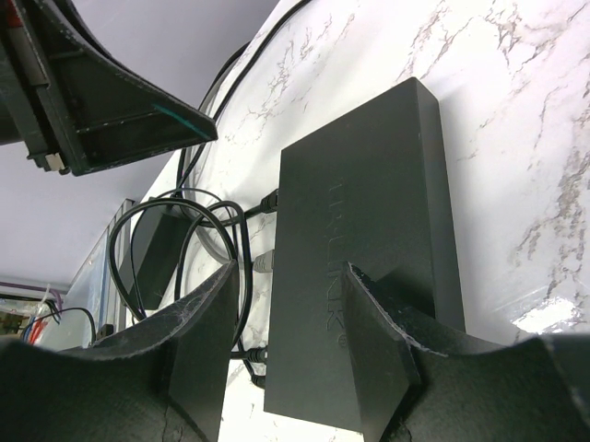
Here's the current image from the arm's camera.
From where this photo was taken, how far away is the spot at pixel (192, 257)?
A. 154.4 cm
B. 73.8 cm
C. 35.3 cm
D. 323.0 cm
C
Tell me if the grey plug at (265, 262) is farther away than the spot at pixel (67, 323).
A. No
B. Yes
A
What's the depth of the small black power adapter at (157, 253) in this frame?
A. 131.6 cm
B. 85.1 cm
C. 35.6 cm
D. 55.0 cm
C
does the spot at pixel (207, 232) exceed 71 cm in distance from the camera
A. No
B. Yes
A
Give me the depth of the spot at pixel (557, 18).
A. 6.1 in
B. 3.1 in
A
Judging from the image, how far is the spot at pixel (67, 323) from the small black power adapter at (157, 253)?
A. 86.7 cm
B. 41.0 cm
B
